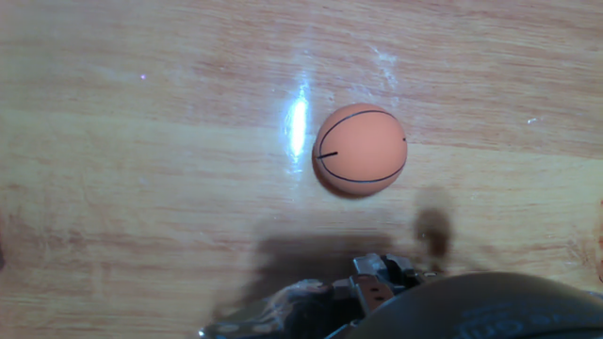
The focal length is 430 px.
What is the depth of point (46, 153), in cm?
30.1
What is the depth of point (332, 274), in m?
0.309
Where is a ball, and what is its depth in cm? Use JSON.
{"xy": [359, 153], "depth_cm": 25.5}
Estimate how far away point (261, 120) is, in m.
0.309
